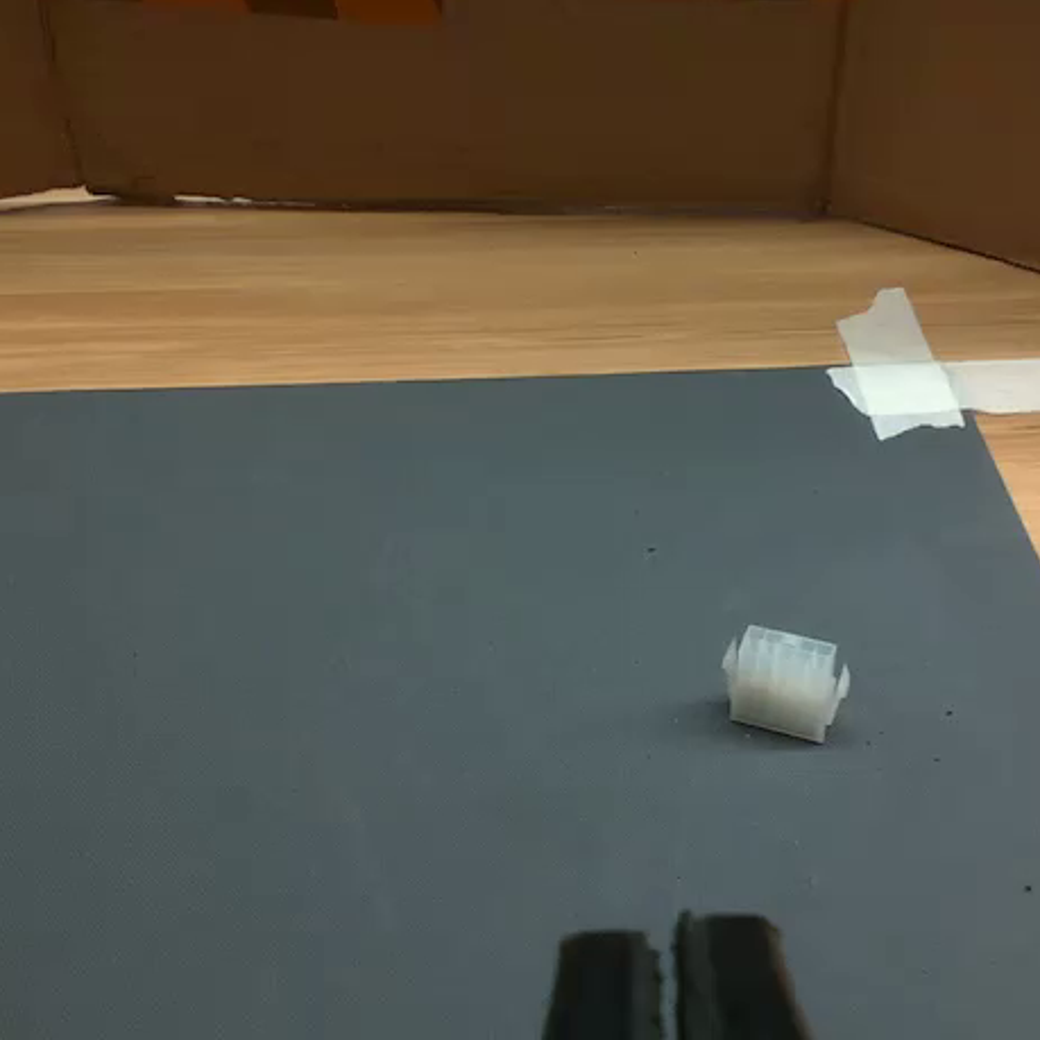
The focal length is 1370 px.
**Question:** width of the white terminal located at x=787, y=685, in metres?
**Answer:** I'd estimate 0.030m.

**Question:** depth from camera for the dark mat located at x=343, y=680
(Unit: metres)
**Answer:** 0.363m or so.

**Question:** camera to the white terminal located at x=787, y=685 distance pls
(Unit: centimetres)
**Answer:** Looks like 33.6cm.

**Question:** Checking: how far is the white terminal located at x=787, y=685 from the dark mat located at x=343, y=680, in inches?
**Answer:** Around 4.6in.

